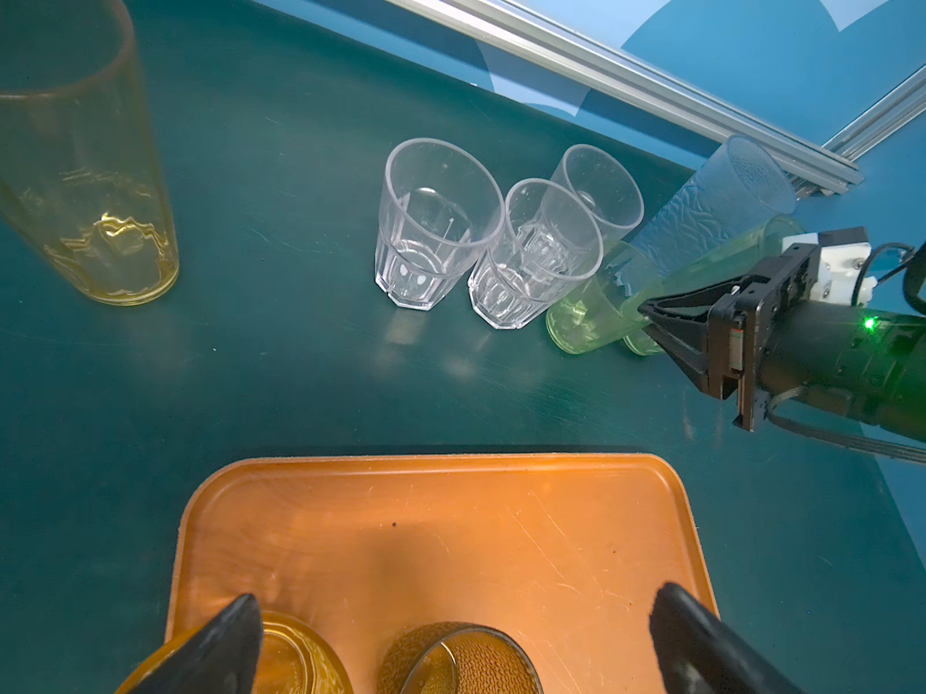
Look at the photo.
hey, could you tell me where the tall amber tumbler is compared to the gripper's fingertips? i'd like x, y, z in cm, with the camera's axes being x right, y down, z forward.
(-15.3, -13.0, 4.1)
